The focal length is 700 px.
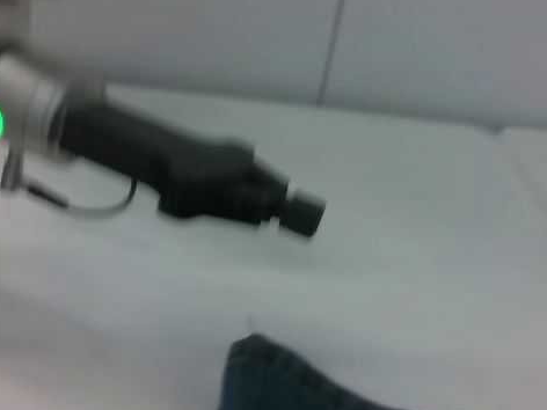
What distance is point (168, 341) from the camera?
437 millimetres

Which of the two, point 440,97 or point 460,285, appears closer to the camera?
point 460,285

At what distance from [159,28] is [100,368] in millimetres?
400

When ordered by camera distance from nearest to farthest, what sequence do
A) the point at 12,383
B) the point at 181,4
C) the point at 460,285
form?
1. the point at 12,383
2. the point at 460,285
3. the point at 181,4

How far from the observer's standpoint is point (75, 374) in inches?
15.97

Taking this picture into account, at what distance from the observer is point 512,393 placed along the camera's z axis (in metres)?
0.444

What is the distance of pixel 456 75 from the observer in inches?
29.14

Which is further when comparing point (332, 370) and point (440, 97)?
point (440, 97)

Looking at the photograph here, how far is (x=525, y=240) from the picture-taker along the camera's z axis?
23.04 inches

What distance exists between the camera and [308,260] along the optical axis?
1.712 ft

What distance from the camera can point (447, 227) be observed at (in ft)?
1.917

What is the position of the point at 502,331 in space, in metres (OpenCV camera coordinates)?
(0.159, 0.088, 0.489)

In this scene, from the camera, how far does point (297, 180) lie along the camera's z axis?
0.609 meters

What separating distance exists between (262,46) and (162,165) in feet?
1.353

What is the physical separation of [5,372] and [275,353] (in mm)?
154

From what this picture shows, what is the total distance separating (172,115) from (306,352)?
31.8 cm

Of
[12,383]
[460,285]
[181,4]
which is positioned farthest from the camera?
[181,4]

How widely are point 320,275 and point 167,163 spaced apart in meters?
0.208

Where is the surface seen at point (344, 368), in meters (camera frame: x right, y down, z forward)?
(0.044, 0.102, 0.439)

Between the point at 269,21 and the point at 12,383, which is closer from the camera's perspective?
the point at 12,383

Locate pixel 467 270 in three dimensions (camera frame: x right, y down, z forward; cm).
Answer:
(14.9, 5.0, 54.1)

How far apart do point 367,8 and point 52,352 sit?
0.454m

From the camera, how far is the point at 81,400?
39.2 cm
